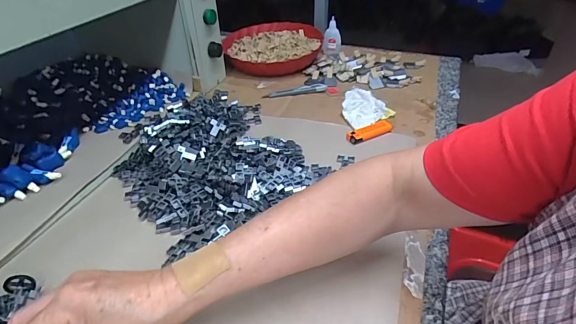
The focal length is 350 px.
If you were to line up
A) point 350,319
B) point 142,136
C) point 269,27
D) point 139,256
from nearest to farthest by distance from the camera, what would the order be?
1. point 350,319
2. point 139,256
3. point 142,136
4. point 269,27

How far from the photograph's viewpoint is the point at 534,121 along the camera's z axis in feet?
0.791

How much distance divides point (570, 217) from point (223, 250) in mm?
247

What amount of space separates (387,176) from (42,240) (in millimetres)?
415

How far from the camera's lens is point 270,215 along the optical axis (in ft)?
1.053

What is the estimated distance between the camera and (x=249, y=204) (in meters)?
0.455

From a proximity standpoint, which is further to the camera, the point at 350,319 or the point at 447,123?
the point at 447,123

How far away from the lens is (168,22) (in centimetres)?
64.0

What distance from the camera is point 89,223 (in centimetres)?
46.0

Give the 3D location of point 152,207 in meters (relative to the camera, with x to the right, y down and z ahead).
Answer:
(-0.177, 0.059, 0.463)

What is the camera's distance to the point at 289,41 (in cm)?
88.0

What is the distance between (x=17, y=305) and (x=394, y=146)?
0.526 metres

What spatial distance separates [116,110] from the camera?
0.632m

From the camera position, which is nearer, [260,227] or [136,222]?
[260,227]

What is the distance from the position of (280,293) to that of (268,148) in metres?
0.225

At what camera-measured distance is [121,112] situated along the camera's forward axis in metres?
0.635

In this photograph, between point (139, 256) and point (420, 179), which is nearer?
point (420, 179)

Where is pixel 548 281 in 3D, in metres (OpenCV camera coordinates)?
(0.155, 0.071, 0.210)

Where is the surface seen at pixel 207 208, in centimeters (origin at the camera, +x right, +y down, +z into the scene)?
(-10.4, 6.0, 45.7)

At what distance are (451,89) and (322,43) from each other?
315mm

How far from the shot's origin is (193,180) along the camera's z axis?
19.21 inches

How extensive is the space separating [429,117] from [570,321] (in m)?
0.493

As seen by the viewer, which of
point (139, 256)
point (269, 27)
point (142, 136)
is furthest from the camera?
point (269, 27)
